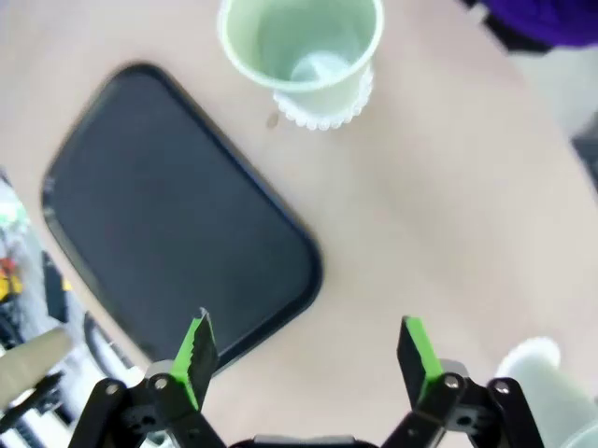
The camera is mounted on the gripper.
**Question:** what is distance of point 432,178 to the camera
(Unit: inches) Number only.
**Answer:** 12.1

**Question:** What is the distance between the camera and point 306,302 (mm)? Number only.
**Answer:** 335

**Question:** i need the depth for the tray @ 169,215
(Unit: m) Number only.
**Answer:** 0.346

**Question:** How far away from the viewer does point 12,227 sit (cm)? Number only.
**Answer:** 54.6

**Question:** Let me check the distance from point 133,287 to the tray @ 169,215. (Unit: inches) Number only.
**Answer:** 4.2

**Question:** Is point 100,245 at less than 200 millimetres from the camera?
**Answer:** no

